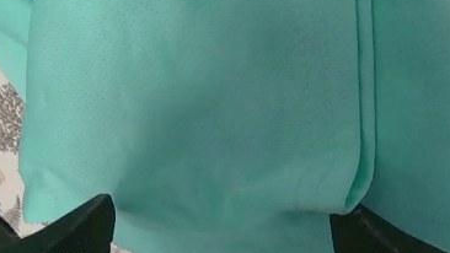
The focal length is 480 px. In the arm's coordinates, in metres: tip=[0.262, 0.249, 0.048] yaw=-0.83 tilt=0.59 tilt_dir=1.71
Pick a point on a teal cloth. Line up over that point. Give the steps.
Teal cloth: pixel (234, 33)
Spot straight below the gripper: (233, 192)
Gap right in the image ≈ -0.005 m
Gap up in the image ≈ 0.049 m
Image right, in the arm's axes = (cos(yaw), sin(yaw)) = (cos(-0.83), sin(-0.83)) = (0.675, -0.738)
Image up, in the arm's axes = (-sin(yaw), cos(yaw)) = (0.738, 0.675)
Move = gap right × image right + gap up × image up = -0.005 × (0.675, -0.738) + 0.049 × (0.738, 0.675) = (0.033, 0.037) m
Target = tip + move = (0.262, 0.249) + (0.033, 0.037) = (0.295, 0.286) m
Length of the move = √(0.033² + 0.037²) = 0.050 m
Lined up before moving (within 0.02 m)? 0.050 ≥ 0.02, so no
